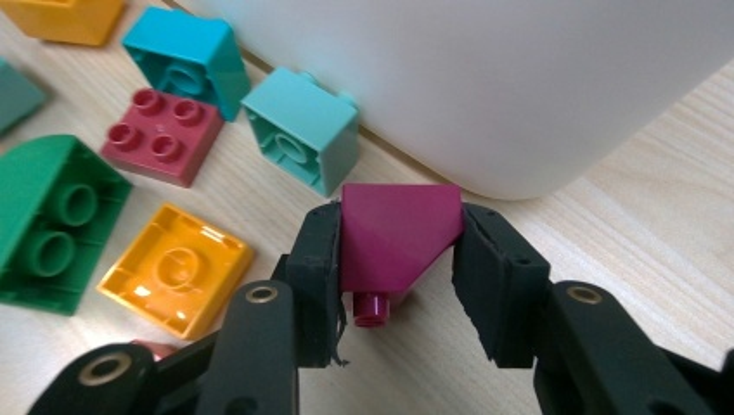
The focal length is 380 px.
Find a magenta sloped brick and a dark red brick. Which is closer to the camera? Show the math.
Magenta sloped brick: pixel (397, 237), depth ≈ 8.4 cm
Dark red brick: pixel (163, 134), depth ≈ 13.0 cm
Comparison: 8.4 < 13.0
Closer: magenta sloped brick
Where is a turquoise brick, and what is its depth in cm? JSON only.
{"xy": [303, 130], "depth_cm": 11.2}
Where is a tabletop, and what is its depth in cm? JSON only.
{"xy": [658, 173], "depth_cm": 14.7}
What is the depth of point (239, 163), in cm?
14.2
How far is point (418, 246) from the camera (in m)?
0.084
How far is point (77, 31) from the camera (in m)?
0.152
